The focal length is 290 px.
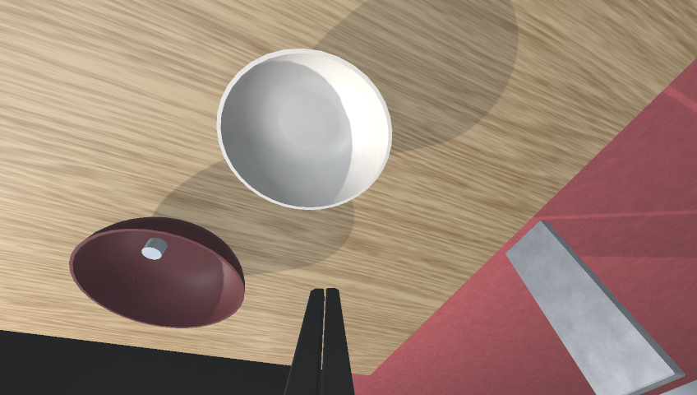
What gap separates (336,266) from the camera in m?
0.394

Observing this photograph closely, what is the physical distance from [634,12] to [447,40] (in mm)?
149

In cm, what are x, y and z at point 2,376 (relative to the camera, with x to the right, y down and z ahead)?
(-67.5, 34.9, 56.5)

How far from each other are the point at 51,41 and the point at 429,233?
1.294ft

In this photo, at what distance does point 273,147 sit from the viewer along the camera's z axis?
273 millimetres

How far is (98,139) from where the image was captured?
26.8 cm

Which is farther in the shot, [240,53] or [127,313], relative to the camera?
[127,313]

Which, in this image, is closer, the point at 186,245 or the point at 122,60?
the point at 122,60

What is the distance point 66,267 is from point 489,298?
193.6 centimetres

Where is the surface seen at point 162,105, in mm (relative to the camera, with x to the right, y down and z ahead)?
(-163, -80, 253)

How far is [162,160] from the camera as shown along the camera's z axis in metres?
0.284

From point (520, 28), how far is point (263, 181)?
0.250 meters

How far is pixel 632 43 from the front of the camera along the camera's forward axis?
244mm

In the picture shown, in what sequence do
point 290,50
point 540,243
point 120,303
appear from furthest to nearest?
1. point 540,243
2. point 120,303
3. point 290,50

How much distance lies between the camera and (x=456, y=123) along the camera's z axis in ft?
0.914

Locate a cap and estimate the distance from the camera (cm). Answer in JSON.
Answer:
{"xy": [154, 248], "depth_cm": 32.8}

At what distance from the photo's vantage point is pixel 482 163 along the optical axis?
12.10 inches

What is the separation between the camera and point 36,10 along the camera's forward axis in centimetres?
20.7

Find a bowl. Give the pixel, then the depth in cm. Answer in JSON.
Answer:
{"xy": [304, 129], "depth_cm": 26.9}
